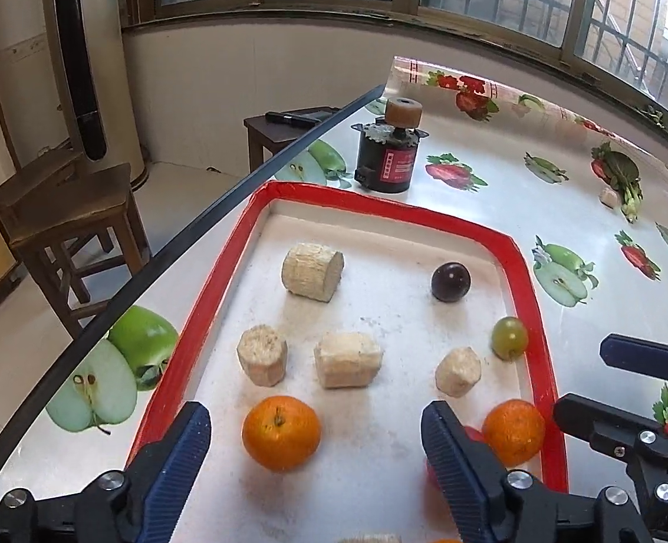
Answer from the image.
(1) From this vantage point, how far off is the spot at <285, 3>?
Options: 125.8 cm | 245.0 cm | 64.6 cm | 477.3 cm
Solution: 125.8 cm
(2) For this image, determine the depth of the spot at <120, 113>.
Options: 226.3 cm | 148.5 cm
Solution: 148.5 cm
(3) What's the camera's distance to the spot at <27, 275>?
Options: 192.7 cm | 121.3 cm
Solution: 121.3 cm
